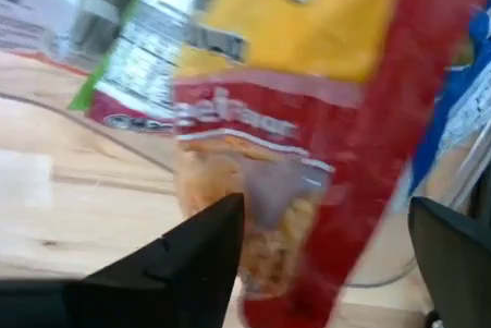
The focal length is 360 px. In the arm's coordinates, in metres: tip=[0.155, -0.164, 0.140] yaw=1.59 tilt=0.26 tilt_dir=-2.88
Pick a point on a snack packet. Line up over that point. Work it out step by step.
Snack packet: at (324, 34)
Where the gripper would land: (328, 207)
Error right in the image ≈ -0.001 m
Error up in the image ≈ 0.055 m
Image right, in the arm's axes = (cos(yaw), sin(yaw)) = (cos(1.59), sin(1.59)) = (-0.019, 1.000)
Image up, in the arm's axes = (-sin(yaw), cos(yaw)) = (-1.000, -0.019)
Move = error right * image right + error up * image up = -0.001 * (-0.019, 1.000) + 0.055 * (-1.000, -0.019) = (-0.055, -0.002) m
New position = tip + move = (0.155, -0.164) + (-0.055, -0.002) = (0.100, -0.166) m
Distance to move = sqrt((-0.055)^2 + (-0.002)^2) = 0.055 m
Lined up already (within 0.02 m)? 0.055 >= 0.02, so no
